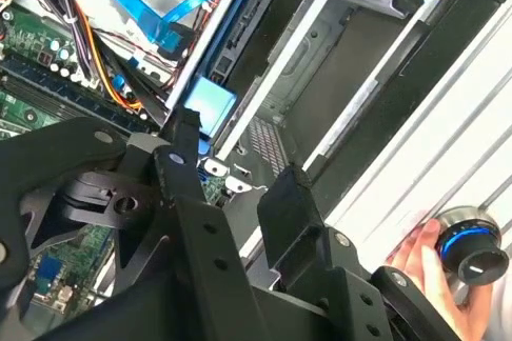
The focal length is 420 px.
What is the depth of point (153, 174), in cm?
10.9
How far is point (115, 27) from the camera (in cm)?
29.8
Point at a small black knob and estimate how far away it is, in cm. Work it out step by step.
Location: (469, 242)
Edges: (458, 207), (482, 285)
Apparent span = √((482 − 458)² + (285 − 207)²) = 82 px
Actual span ≈ 7.7 cm
Distance from the camera = focal length × actual span / apparent span = 420 × 7.7 / 82 = 39.4 cm
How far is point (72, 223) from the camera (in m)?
0.101
